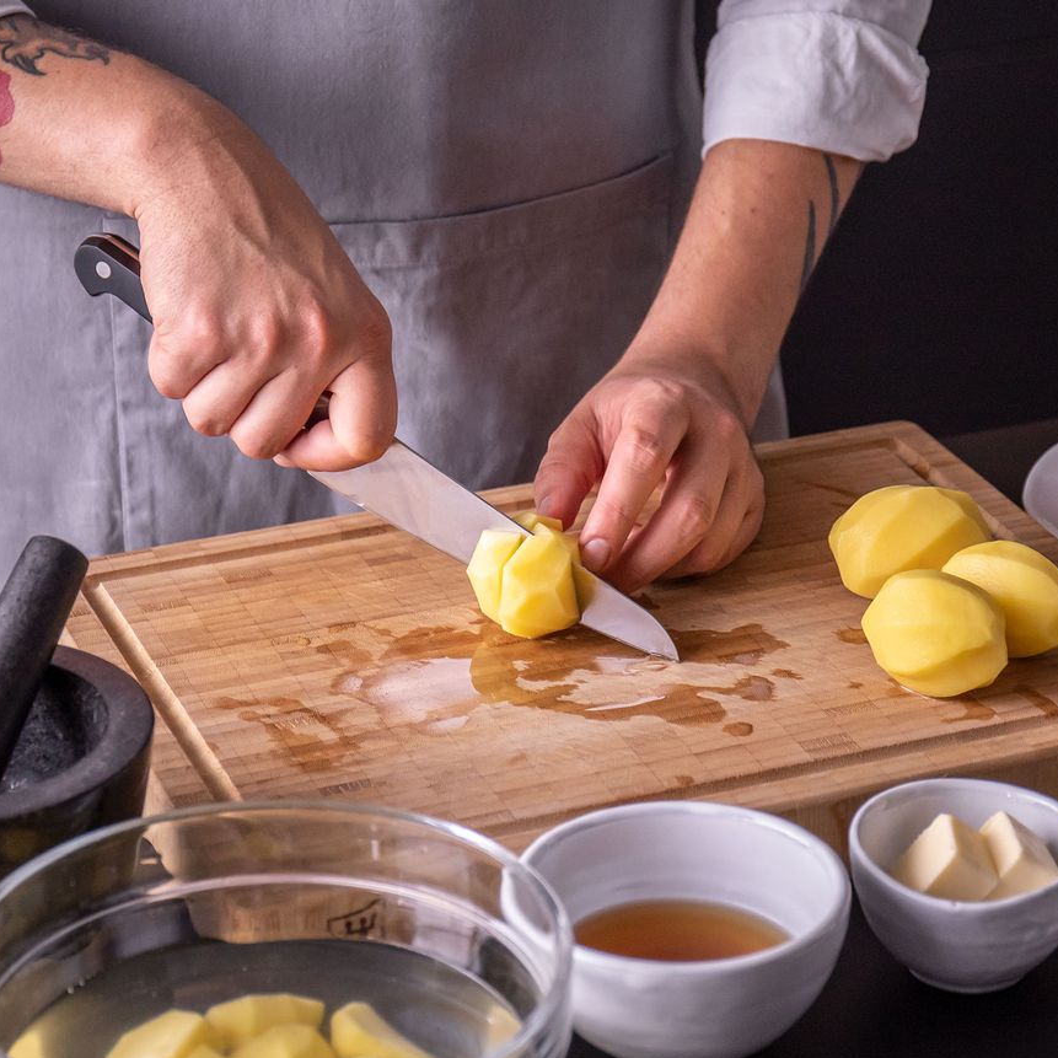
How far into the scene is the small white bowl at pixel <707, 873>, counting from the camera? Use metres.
1.047 metres
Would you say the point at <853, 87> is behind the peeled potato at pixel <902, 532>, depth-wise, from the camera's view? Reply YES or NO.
YES
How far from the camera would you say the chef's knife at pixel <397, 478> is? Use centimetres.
129.6 centimetres
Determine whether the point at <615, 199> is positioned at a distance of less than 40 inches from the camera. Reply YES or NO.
NO
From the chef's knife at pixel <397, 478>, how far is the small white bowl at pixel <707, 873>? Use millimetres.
323 millimetres
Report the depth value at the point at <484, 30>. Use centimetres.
144.6 centimetres
